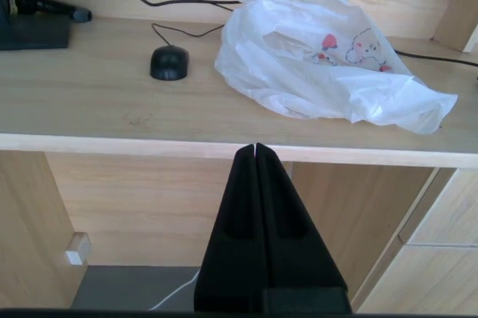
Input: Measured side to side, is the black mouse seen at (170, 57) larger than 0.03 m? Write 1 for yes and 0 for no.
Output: 1
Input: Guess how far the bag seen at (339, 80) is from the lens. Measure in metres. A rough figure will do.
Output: 0.24 m
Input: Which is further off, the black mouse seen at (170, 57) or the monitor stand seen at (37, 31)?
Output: The monitor stand
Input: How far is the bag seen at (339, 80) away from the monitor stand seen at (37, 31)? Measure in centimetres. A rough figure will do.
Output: 50 cm
